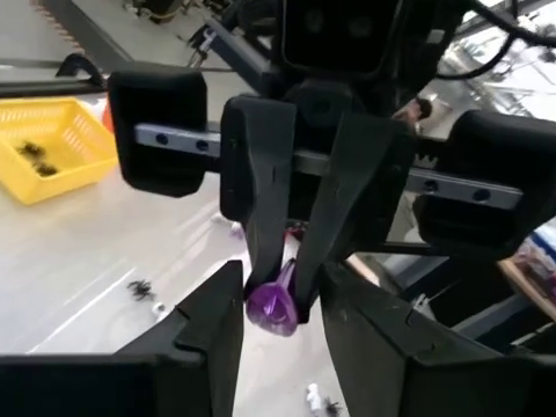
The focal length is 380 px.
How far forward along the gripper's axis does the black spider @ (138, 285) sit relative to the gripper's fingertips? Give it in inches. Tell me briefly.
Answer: About 11 in along the axis.
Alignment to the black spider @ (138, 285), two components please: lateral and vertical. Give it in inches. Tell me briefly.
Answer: That's 5 in left and 7 in down.
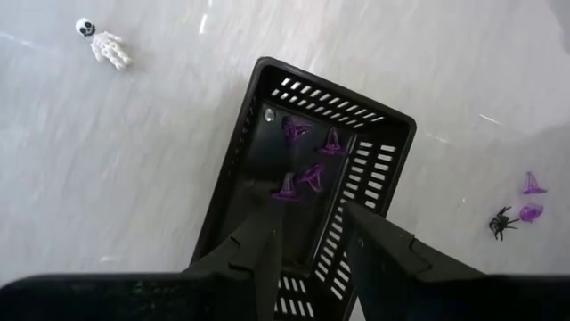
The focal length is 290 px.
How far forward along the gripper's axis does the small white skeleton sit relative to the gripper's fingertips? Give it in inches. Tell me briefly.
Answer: About 4 in along the axis.
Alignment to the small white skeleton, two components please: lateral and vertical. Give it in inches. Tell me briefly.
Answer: That's 5 in left and 3 in up.
